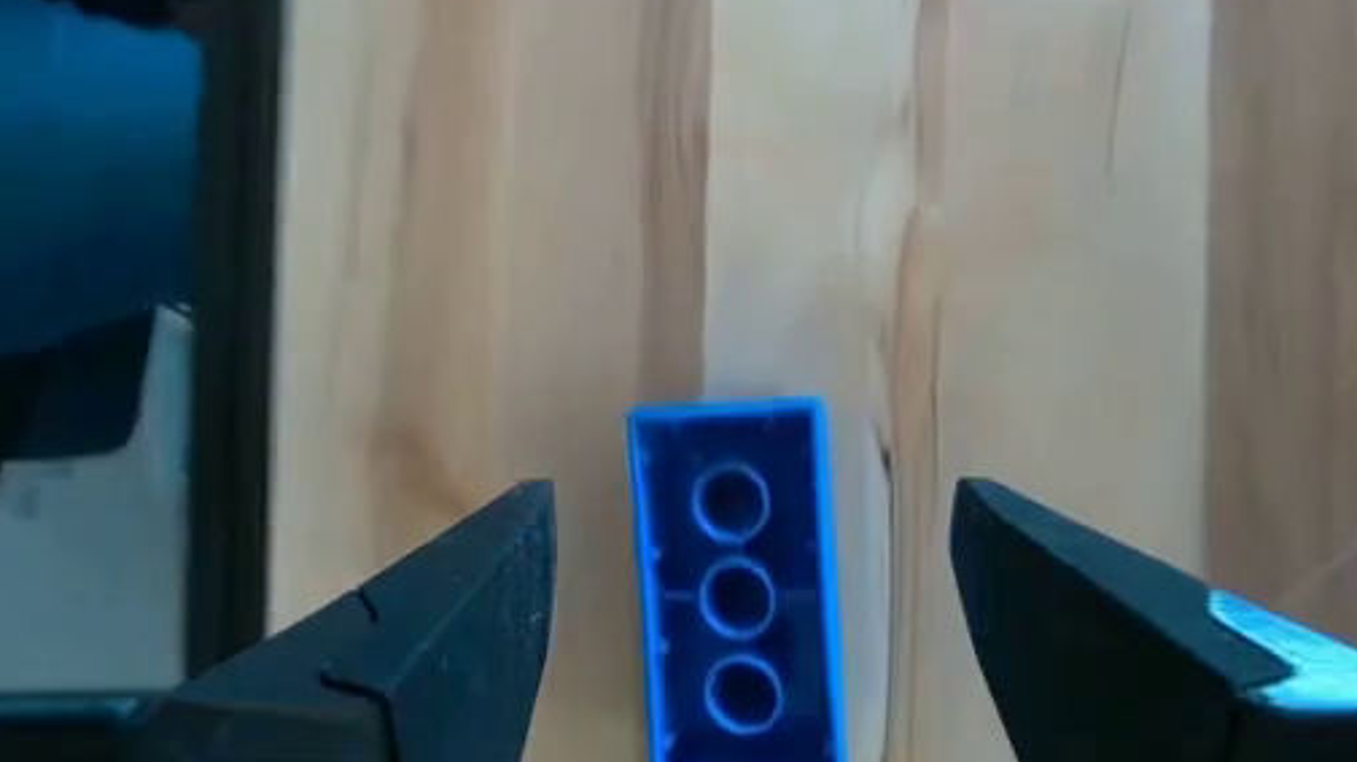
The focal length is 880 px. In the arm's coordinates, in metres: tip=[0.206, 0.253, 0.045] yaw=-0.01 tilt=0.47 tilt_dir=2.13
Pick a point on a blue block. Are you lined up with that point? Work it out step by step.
Blue block: at (728, 459)
Spot straight below the gripper: (793, 493)
Offset right in the image ≈ -0.010 m
Offset up in the image ≈ 0.006 m
Image right, in the arm's axes = (cos(yaw), sin(yaw)) = (cos(-0.01), sin(-0.01)) = (1.000, -0.010)
Image up, in the arm's axes = (-sin(yaw), cos(yaw)) = (0.010, 1.000)
Move = offset right · image right + offset up · image up = -0.010 · (1.000, -0.010) + 0.006 · (0.010, 1.000) = (-0.010, 0.006) m
New position = tip + move = (0.206, 0.253) + (-0.010, 0.006) = (0.196, 0.259) m
Length of the move = √((-0.010)² + 0.006²) = 0.012 m
Lined up (within 0.02 m)? 0.012 < 0.02, so yes
